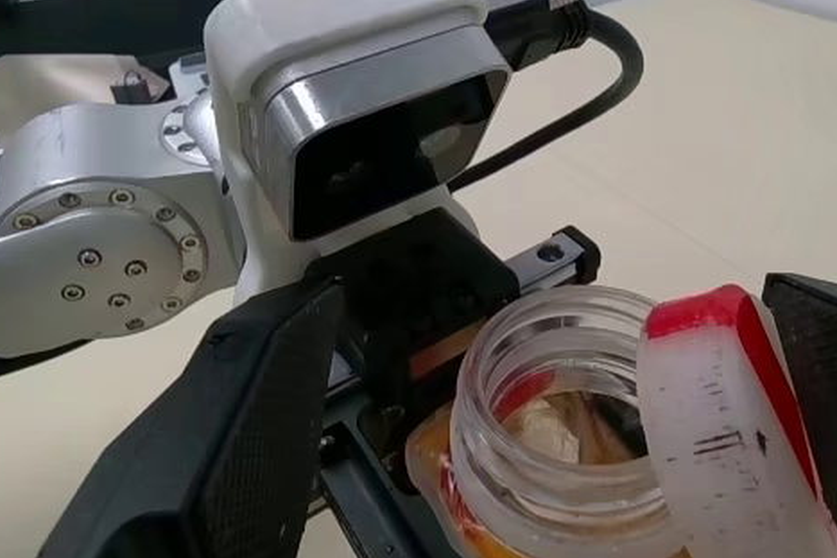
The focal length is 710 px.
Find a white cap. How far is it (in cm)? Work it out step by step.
Location: (730, 453)
Endpoints: (657, 473), (804, 427)
Size in pixels = √((804 − 657)² + (473 − 427)²) = 154 px
True size ≈ 1.8 cm
Distance from the camera = focal length × true size ÷ size in pixels = 710 × 1.8 ÷ 154 = 8.3 cm
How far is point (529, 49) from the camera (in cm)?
15.6
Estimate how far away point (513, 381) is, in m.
0.126
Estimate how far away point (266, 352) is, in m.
0.074
